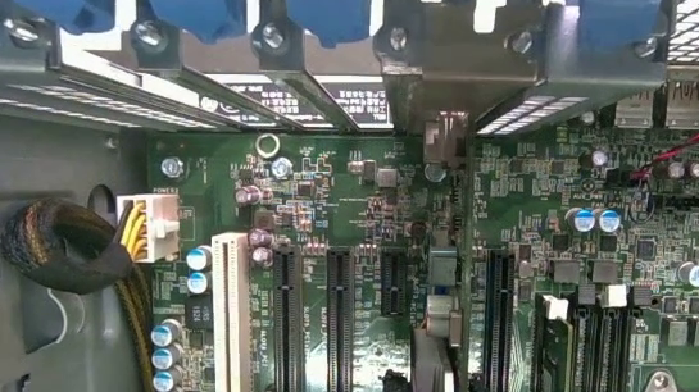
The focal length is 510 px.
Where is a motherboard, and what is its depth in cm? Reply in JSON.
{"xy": [603, 297], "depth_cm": 18.9}
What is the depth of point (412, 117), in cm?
14.5
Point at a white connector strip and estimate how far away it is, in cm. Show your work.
Position in the image: (228, 246)
Opposite edges: (215, 347), (251, 346)
Span in pixels = √((251 - 215)² + (347 - 346)²) = 36 px
True span ≈ 1.3 cm
Depth = focal length · true span / span in pixels = 510 · 1.3 / 36 = 18.4 cm
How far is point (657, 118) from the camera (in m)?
0.180
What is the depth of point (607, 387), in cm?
20.2
